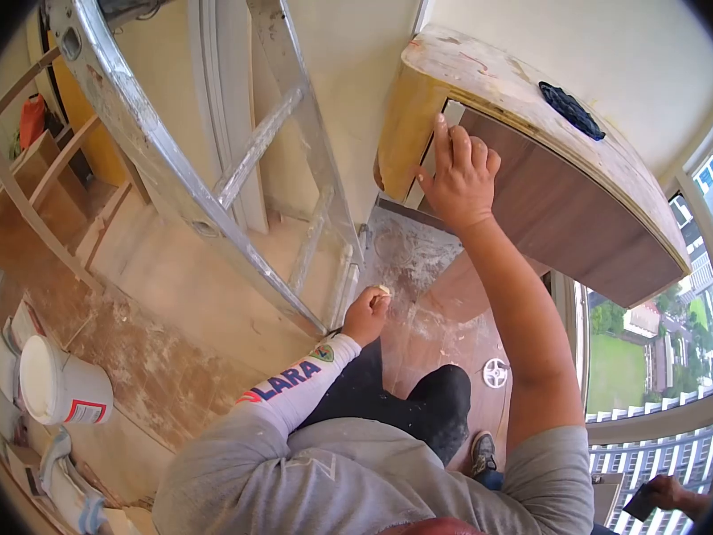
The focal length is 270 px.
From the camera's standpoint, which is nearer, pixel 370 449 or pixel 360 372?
pixel 370 449

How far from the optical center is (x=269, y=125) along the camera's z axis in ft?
1.212

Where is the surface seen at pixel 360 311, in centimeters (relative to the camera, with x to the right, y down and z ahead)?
(0.7, 8.5, 52.9)

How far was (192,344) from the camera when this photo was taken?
833mm

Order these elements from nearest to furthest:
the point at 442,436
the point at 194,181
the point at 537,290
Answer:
the point at 194,181 → the point at 537,290 → the point at 442,436

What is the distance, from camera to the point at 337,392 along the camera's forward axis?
503mm

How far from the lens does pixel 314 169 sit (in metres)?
0.606

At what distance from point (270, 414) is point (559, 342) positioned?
15.64 inches

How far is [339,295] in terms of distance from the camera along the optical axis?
2.672 ft

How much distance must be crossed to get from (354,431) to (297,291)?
0.287 meters

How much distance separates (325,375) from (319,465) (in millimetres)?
233

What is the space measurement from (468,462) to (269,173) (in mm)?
1301

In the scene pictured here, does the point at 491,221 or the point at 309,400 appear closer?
the point at 491,221

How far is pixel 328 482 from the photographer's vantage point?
0.646 ft

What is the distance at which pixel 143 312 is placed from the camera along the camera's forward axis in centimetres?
83.3

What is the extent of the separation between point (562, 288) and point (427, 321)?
0.655m

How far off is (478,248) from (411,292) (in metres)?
0.718

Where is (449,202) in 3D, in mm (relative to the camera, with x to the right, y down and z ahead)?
(123, -86, 340)

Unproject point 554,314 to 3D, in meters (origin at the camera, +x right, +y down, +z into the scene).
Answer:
(0.242, 0.057, 0.266)

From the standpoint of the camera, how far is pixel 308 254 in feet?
1.899

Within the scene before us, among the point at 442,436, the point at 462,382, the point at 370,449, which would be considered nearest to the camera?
the point at 370,449

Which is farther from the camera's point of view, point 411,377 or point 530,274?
point 411,377

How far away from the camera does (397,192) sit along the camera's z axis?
1.551 ft
